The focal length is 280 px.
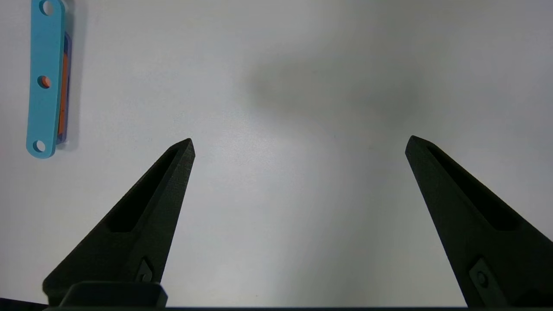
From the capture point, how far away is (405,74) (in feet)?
0.678

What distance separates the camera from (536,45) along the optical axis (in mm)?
200

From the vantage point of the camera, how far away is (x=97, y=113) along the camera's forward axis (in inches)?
8.60

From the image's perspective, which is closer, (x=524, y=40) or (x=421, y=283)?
(x=524, y=40)

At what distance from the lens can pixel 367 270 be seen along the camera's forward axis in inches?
9.89

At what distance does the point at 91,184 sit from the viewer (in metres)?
0.235

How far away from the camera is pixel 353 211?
0.236m

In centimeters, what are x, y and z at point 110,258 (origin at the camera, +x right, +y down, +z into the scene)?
(-4.2, 2.5, 7.0)

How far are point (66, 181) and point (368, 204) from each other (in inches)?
9.99

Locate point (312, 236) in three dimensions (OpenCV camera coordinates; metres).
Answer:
(0.029, 0.067, 0.243)

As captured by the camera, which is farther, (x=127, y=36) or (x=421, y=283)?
(x=421, y=283)

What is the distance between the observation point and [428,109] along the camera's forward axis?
21.3 centimetres

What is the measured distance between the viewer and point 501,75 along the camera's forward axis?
206 mm

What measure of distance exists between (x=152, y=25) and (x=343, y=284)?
26.2cm

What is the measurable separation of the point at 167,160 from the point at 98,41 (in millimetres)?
156

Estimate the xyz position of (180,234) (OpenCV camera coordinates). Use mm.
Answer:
(-85, 66, 244)

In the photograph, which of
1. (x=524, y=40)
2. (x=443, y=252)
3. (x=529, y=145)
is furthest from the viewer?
(x=443, y=252)

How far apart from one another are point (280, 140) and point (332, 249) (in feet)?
0.349

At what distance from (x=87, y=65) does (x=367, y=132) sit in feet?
0.712

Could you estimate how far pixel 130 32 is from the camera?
20.1 centimetres

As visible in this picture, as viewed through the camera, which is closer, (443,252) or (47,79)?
(47,79)

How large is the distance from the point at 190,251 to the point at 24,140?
0.162 m

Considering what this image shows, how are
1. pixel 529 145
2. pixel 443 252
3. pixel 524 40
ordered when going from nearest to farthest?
1. pixel 524 40
2. pixel 529 145
3. pixel 443 252
